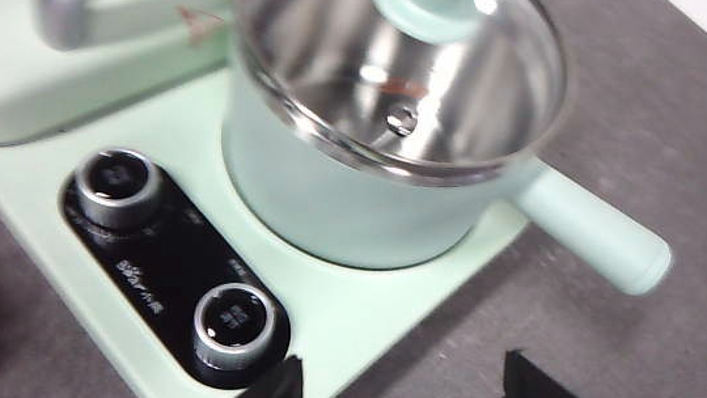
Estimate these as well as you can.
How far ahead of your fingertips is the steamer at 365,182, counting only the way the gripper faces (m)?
The axial distance from the jaws to the steamer at 365,182 is 0.129 metres.
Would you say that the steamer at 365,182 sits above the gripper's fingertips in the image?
Yes.
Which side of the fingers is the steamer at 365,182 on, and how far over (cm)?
To be in line with the steamer at 365,182, the fingertips should slide 1.5 centimetres to the left.
